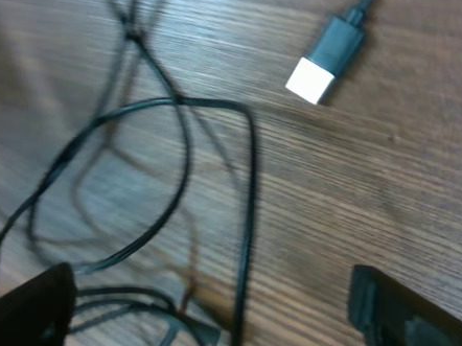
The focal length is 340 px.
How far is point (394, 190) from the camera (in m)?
0.12
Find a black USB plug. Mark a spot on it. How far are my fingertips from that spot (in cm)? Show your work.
Where the fingertips would meet: at (216, 281), depth ≈ 9.5 cm
Black USB plug: at (321, 65), depth ≈ 11.9 cm
Forward = object depth - fingertip depth = 11.9 - 9.5 = 2.4 cm
Right of the fingertips ≈ 3.7 cm
Down from the fingertips ≈ -6.7 cm
Total distance = sqrt(forward^2 + right^2 + down^2) = sqrt(2.4^2 + 3.7^2 + (-6.7)^2) = 8.0 cm
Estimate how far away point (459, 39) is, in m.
0.10
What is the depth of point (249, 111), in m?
0.14
